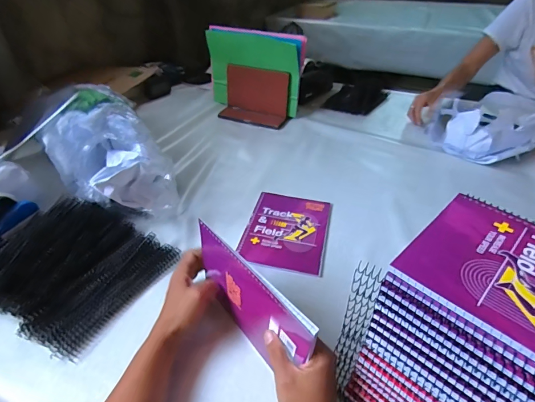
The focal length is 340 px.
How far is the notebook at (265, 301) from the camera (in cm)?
40.7
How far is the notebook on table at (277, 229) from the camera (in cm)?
62.5
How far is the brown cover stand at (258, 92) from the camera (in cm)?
97.8
